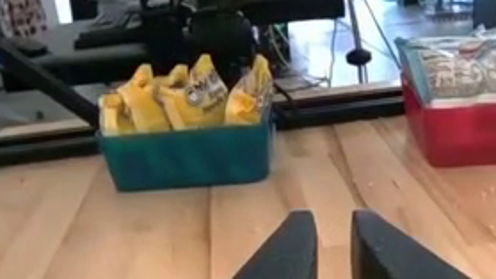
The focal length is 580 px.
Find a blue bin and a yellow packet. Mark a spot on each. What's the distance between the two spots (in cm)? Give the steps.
Blue bin: pixel (214, 155), depth ≈ 60.8 cm
Yellow packet: pixel (194, 96), depth ≈ 61.2 cm
Difference in the image plane ≈ 6.5 cm
Depth difference = 61.2 − 60.8 = 0.4 cm
Distance = √(difference in the image plane² + depth difference²) = √(6.5² + 0.4²) = 6.5 cm
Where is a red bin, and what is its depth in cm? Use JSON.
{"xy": [484, 132], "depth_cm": 59.5}
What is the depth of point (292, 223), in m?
0.099
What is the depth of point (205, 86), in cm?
61.9
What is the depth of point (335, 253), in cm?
45.4
